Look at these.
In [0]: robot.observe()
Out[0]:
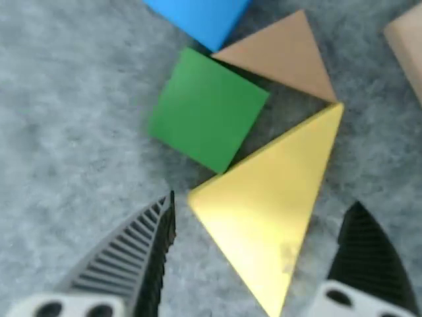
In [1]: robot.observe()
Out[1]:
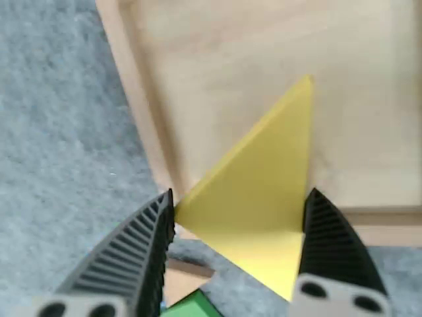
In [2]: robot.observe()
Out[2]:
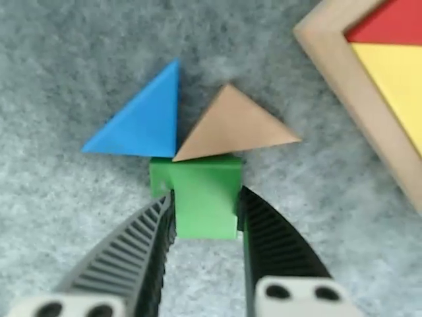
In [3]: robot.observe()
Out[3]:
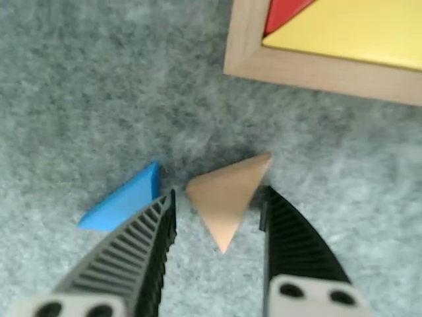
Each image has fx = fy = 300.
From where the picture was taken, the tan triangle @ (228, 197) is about 4.5 inches away.
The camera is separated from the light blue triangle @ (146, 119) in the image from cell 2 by 3.7 inches.
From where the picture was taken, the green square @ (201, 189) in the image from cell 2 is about 4.3 inches away.
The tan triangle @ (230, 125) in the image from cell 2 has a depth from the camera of 3.8 inches.
